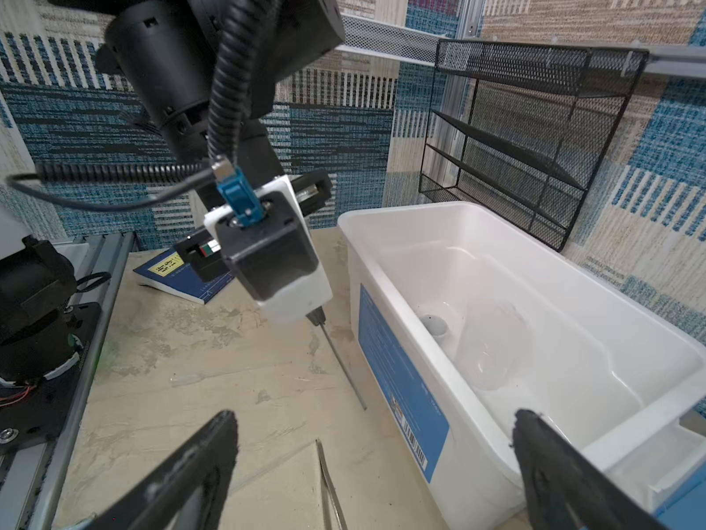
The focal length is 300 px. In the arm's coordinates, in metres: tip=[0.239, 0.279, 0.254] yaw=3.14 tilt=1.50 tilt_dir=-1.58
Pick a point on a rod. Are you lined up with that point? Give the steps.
Rod: at (340, 362)
Spot straight below the gripper: below the image
Offset right in the image ≈ -0.014 m
Offset up in the image ≈ 0.231 m
Image right, in the arm's axes = (cos(yaw), sin(yaw)) = (cos(3.14), sin(3.14)) = (-1.000, 0.002)
Image up, in the arm's axes = (-sin(yaw), cos(yaw)) = (-0.002, -1.000)
Move = offset right × image right + offset up × image up = -0.014 × (-1.000, 0.002) + 0.231 × (-0.002, -1.000) = (0.014, -0.231) m
New position = tip + move = (0.239, 0.279) + (0.014, -0.231) = (0.253, 0.048) m
Length of the move = √(0.014² + (-0.231)²) = 0.231 m
Lined up (within 0.02 m)? 0.231 ≥ 0.02, so no
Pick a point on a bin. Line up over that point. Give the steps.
Bin: at (553, 284)
Spot straight below the gripper: below the image
Offset right in the image ≈ 0.251 m
Offset up in the image ≈ 0.262 m
Image right, in the arm's axes = (cos(yaw), sin(yaw)) = (cos(3.14), sin(3.14)) = (-1.000, 0.002)
Image up, in the arm's axes = (-sin(yaw), cos(yaw)) = (-0.002, -1.000)
Move = offset right × image right + offset up × image up = 0.251 × (-1.000, 0.002) + 0.262 × (-0.002, -1.000) = (-0.252, -0.261) m
New position = tip + move = (0.239, 0.279) + (-0.252, -0.261) = (-0.013, 0.018) m
Length of the move = √((-0.252)² + (-0.261)²) = 0.363 m
Already lined up (within 0.02 m)? 0.363 ≥ 0.02, so no
